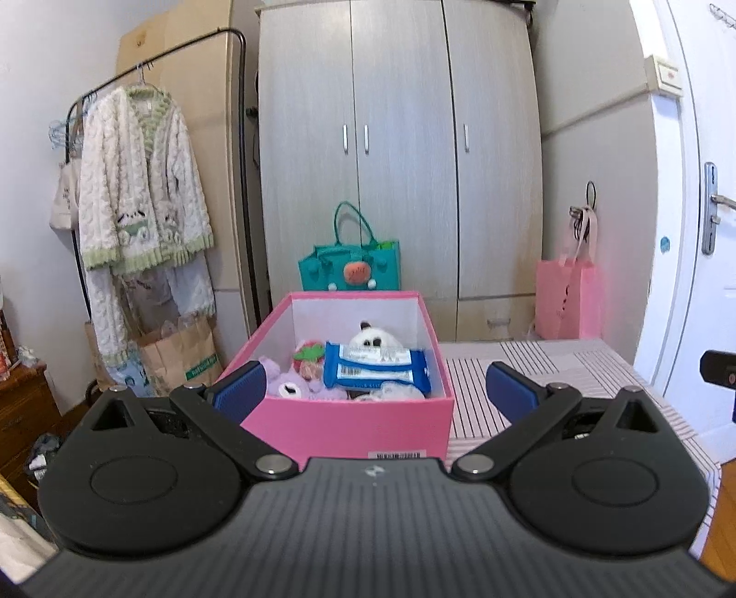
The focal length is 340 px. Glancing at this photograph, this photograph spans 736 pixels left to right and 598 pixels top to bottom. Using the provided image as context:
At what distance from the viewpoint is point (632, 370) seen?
0.438 meters

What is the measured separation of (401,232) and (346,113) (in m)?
0.467

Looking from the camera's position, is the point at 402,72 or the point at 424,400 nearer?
the point at 424,400

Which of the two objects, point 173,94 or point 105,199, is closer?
point 105,199

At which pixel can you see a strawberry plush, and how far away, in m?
(308,357), 0.484 m

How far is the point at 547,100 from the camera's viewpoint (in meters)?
1.064

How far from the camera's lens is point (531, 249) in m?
1.226

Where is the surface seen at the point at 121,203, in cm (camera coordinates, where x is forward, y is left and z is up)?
(84.8, 78.8, 25.3)

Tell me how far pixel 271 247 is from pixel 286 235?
0.237 feet

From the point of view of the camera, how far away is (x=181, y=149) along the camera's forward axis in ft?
3.530

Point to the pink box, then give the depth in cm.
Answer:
(350, 423), 25.8 cm

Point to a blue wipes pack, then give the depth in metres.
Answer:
(375,368), 0.408 metres

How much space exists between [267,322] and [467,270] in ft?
3.171

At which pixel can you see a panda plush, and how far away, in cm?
[375, 337], 46.4 cm

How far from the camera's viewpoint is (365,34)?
101.3cm

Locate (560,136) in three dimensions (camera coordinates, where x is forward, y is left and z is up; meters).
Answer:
(1.014, -0.674, 0.525)

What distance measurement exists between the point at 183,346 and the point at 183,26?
57.09 inches

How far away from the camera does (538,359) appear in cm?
51.6

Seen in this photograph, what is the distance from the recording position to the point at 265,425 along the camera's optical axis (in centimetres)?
26.3

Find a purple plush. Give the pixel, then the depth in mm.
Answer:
[290,387], 365 mm

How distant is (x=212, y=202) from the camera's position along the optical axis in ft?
4.186

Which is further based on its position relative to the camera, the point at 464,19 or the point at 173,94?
the point at 173,94
